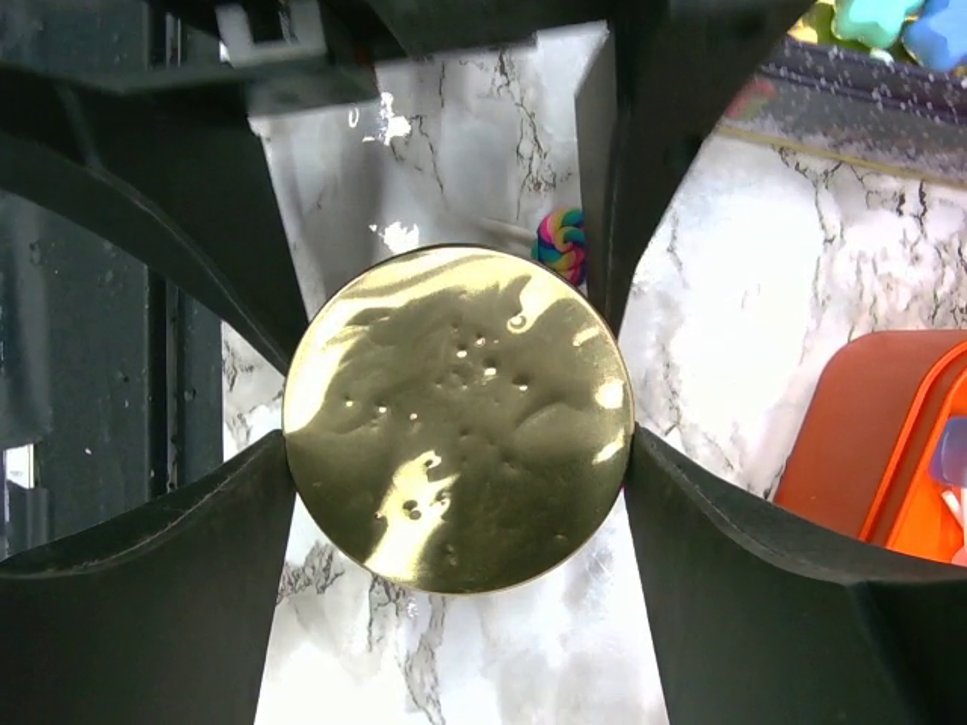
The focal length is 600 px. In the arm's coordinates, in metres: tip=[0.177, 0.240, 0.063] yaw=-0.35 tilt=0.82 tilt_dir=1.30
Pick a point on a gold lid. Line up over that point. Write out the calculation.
Gold lid: at (458, 408)
Where the gripper would land: (463, 444)
Offset right in the picture ~ 0.000 m
Offset up in the picture ~ 0.011 m
Picture right, in the arm's axes = (cos(yaw), sin(yaw)) = (cos(-0.35), sin(-0.35)) = (0.939, -0.343)
Picture up, in the arm's axes = (-sin(yaw), cos(yaw)) = (0.343, 0.939)
Move = offset right * picture right + offset up * picture up = 0.000 * (0.939, -0.343) + 0.011 * (0.343, 0.939) = (0.004, 0.010) m
Goal = tip + move = (0.177, 0.240) + (0.004, 0.010) = (0.181, 0.250) m
Distance to move = sqrt(0.004**2 + 0.010**2) = 0.011 m
Already lined up (within 0.02 m)? 0.011 < 0.02, so yes
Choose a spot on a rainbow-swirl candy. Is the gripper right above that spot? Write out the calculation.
Rainbow-swirl candy: at (559, 249)
Where the gripper would land: (463, 444)
Offset right in the picture ~ 0.026 m
Offset up in the picture ~ 0.055 m
Picture right, in the arm's axes = (cos(yaw), sin(yaw)) = (cos(-0.35), sin(-0.35)) = (0.939, -0.343)
Picture up, in the arm's axes = (-sin(yaw), cos(yaw)) = (0.343, 0.939)
Move = offset right * picture right + offset up * picture up = 0.026 * (0.939, -0.343) + 0.055 * (0.343, 0.939) = (0.043, 0.043) m
Goal = tip + move = (0.177, 0.240) + (0.043, 0.043) = (0.220, 0.283) m
Distance to move = sqrt(0.043**2 + 0.043**2) = 0.061 m
Lined up (within 0.02 m)? 0.061 >= 0.02, so no
